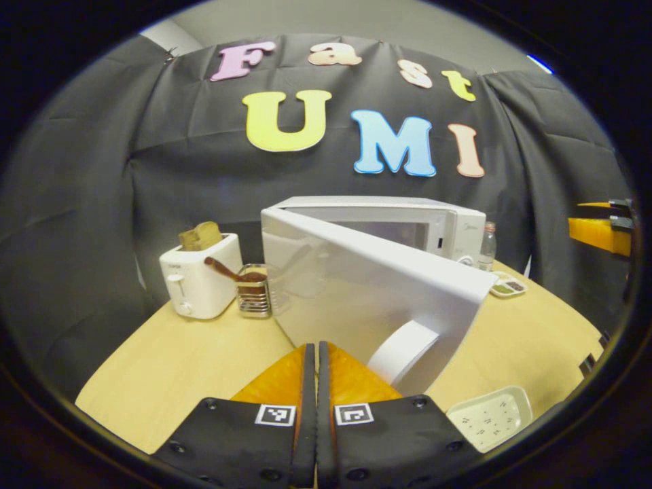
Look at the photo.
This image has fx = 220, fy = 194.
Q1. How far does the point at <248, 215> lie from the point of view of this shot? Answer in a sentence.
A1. The z-distance from the camera to the point at <248, 215> is 77.9 centimeters.

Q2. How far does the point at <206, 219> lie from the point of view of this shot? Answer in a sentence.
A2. The z-distance from the camera to the point at <206, 219> is 74.4 centimeters.

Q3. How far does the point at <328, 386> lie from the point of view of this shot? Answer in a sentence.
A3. The z-distance from the camera to the point at <328, 386> is 8.7 centimeters.

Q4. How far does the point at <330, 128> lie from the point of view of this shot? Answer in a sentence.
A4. The z-distance from the camera to the point at <330, 128> is 74.0 centimeters.

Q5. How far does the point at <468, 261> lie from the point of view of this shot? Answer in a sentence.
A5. The z-distance from the camera to the point at <468, 261> is 38.9 centimeters.

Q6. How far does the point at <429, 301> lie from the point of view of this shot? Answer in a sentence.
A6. The z-distance from the camera to the point at <429, 301> is 11.1 centimeters.

